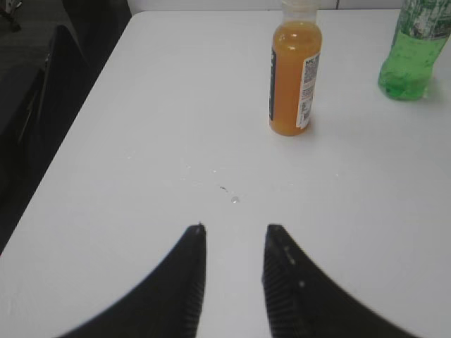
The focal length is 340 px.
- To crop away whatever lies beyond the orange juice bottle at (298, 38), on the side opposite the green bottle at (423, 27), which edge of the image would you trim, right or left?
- Left
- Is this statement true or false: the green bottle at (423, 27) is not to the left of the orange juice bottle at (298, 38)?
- True
